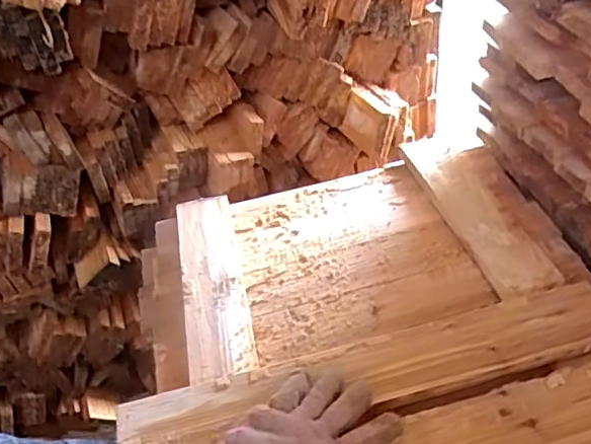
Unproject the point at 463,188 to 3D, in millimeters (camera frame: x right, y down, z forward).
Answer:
(227, -46, 796)

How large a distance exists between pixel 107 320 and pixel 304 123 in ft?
1.59

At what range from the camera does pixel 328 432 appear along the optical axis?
49.0 cm

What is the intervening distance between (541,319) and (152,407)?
1.276 ft

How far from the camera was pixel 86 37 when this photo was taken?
0.74 metres

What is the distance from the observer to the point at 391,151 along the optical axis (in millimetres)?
927

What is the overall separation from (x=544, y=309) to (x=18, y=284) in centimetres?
75.1

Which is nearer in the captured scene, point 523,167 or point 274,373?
point 274,373

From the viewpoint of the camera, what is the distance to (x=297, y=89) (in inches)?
36.18

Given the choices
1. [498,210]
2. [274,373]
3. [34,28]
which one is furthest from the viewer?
[498,210]

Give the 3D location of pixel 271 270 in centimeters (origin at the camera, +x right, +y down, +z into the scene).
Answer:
(-3.0, 6.0, 73.1)

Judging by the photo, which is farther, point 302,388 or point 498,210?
point 498,210

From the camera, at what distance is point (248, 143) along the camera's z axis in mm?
908

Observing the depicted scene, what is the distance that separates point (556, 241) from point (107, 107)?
63.4 cm

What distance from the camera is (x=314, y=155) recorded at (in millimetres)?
1005

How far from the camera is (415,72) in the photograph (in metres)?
0.98

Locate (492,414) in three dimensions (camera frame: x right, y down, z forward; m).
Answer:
(0.172, 0.168, 0.516)

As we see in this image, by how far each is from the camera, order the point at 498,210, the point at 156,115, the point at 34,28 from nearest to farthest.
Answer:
1. the point at 34,28
2. the point at 498,210
3. the point at 156,115

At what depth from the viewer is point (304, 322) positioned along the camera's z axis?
2.184 feet

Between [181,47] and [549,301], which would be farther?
[181,47]

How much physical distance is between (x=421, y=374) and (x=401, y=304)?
0.13 metres

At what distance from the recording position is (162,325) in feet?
2.23

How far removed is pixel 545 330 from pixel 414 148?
1.203 ft
